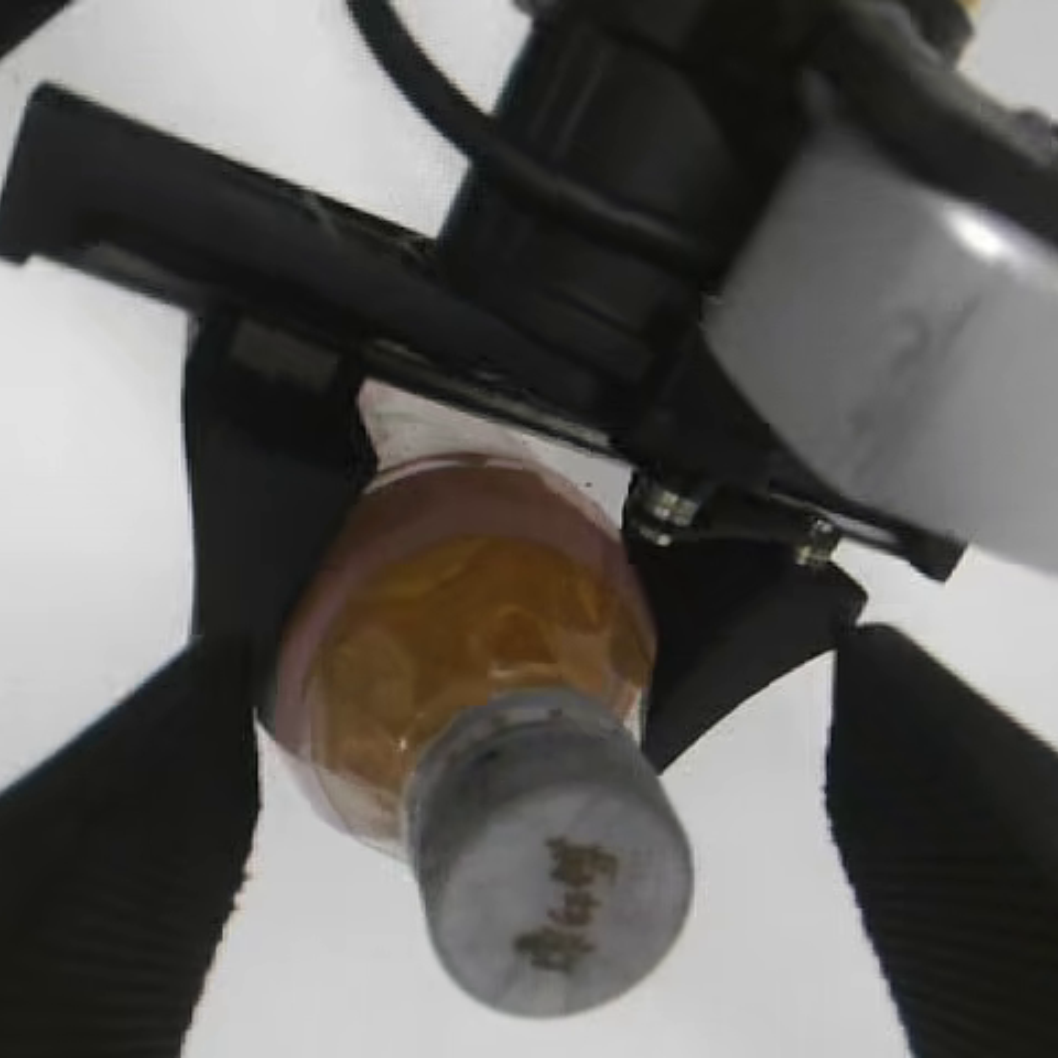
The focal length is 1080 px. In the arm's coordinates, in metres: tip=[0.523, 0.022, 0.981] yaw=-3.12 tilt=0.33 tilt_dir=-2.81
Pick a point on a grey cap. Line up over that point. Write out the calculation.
Grey cap: pixel (549, 849)
Spot straight below the gripper: (553, 715)
Offset right in the image ≈ -0.005 m
Offset up in the image ≈ -0.007 m
Image right, in the arm's axes = (cos(yaw), sin(yaw)) = (cos(-3.12), sin(-3.12)) = (-1.000, -0.022)
Image up, in the arm's axes = (-sin(yaw), cos(yaw)) = (0.022, -1.000)
Move = offset right * image right + offset up * image up = -0.005 * (-1.000, -0.022) + (-0.007) * (0.022, -1.000) = (0.005, 0.007) m
New position = tip + move = (0.523, 0.022) + (0.005, 0.007) = (0.528, 0.029) m
Distance to move = sqrt(0.005^2 + 0.007^2) = 0.009 m
Lined up already (within 0.02 m)? 0.009 < 0.02, so yes
